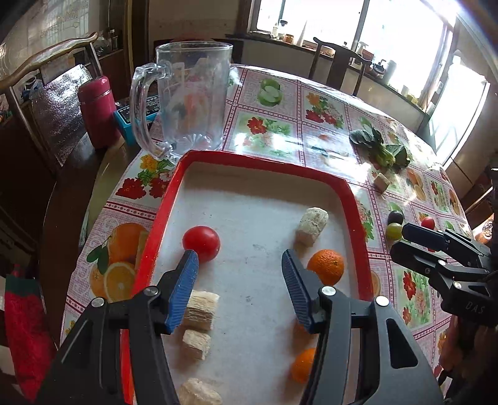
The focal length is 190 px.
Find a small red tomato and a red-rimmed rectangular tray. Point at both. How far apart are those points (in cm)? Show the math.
Small red tomato: pixel (201, 243), depth ≈ 15.0 cm
Red-rimmed rectangular tray: pixel (162, 218), depth ≈ 16.3 cm
Offset across the image ≈ 4.4 cm
Depth offset = 16.3 - 15.0 = 1.3 cm
Total distance = sqrt(offset across the image^2 + depth offset^2) = sqrt(4.4^2 + 1.3^2) = 4.6 cm
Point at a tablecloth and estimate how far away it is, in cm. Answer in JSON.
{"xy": [335, 150], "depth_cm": 30.4}
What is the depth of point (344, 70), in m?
0.973
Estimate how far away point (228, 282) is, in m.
0.160
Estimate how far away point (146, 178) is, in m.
0.220
